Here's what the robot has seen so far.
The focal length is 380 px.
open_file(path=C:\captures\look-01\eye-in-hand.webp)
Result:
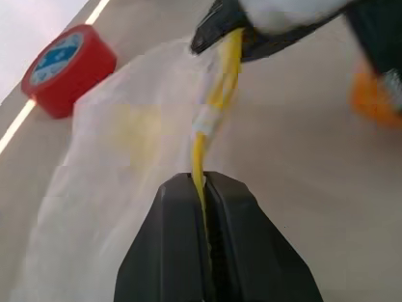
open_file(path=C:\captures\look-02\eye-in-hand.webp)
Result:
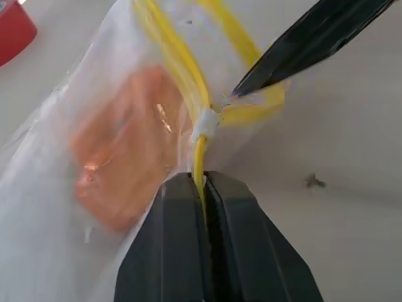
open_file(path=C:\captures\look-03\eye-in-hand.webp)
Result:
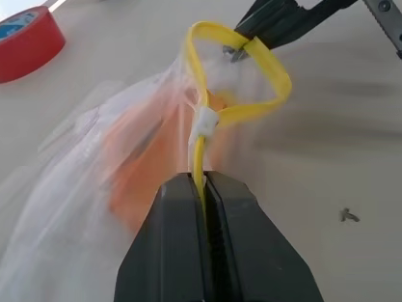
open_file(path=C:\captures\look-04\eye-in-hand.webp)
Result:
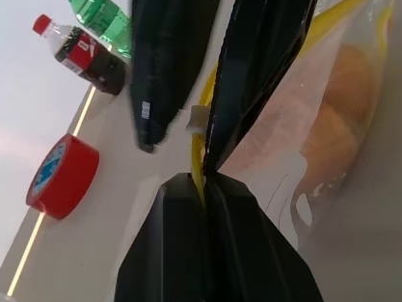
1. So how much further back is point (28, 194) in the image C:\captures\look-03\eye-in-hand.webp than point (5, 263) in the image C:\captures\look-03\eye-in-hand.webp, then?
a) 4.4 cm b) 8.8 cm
a
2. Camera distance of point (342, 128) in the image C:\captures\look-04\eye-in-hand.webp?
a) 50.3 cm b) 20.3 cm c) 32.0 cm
b
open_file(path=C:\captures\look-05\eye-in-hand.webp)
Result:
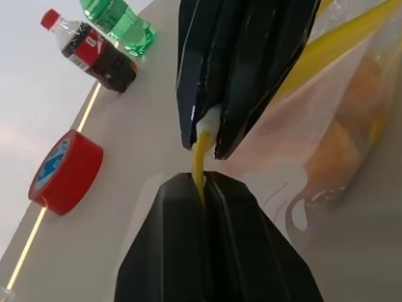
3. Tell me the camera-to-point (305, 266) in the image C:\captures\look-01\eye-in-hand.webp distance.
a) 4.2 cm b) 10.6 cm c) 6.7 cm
c
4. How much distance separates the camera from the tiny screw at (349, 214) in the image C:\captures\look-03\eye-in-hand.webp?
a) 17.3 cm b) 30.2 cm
a
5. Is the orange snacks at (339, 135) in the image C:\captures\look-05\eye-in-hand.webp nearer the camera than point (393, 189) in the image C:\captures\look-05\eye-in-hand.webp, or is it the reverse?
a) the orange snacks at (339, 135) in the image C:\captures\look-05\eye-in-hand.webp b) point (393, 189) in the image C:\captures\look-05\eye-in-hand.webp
b
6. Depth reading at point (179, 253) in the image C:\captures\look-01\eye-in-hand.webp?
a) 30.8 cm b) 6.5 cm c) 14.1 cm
b
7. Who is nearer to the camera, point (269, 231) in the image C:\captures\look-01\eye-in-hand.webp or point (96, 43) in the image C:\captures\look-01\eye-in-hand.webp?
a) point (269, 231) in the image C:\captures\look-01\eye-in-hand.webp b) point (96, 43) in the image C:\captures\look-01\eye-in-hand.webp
a
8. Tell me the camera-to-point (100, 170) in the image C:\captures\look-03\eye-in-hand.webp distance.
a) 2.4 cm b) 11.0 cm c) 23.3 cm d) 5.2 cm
c
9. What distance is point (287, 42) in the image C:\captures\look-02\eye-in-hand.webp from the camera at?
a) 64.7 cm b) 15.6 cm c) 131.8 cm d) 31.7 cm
b
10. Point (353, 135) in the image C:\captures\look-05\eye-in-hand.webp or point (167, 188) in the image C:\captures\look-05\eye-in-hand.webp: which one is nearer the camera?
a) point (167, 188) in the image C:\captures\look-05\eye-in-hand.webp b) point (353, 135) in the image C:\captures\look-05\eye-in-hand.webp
a
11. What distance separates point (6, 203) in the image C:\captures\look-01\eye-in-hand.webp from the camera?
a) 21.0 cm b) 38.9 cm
b
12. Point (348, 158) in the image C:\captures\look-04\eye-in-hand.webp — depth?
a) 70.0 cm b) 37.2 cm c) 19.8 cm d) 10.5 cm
c
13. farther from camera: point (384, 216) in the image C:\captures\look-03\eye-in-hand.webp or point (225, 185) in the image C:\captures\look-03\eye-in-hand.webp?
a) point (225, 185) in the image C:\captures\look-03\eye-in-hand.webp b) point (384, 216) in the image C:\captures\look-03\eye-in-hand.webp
b
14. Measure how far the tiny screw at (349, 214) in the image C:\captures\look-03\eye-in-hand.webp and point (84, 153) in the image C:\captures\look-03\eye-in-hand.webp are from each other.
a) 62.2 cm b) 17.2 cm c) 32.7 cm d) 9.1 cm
b
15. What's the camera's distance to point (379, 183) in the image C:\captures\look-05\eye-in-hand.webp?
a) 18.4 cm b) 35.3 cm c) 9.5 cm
a
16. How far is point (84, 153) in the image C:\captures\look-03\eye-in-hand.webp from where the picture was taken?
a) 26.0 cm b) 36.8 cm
a
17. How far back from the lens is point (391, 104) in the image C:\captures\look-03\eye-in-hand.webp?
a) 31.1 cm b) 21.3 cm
b
